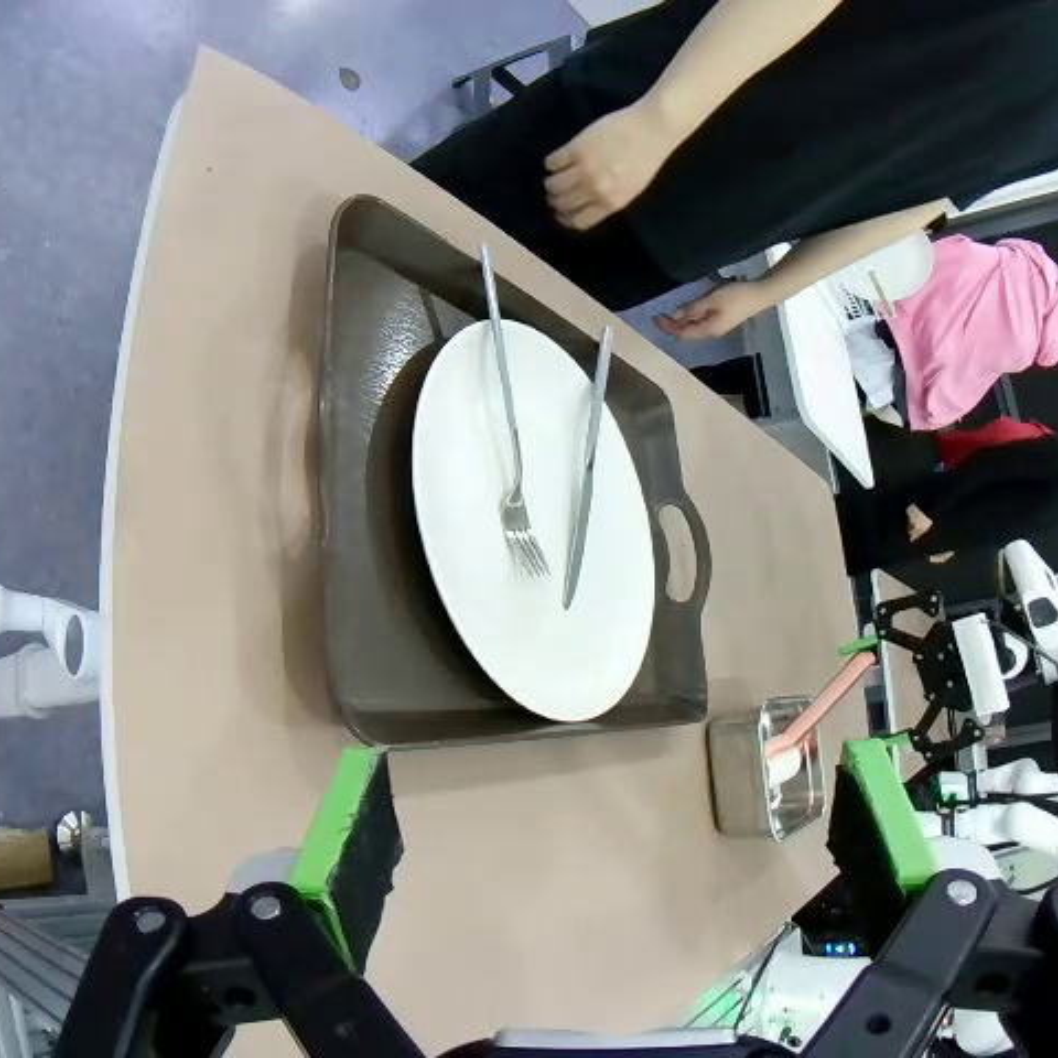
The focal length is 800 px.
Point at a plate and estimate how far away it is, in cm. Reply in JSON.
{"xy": [463, 508], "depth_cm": 44.2}
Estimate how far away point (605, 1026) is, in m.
0.467
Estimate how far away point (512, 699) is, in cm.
46.5
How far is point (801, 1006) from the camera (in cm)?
99.1
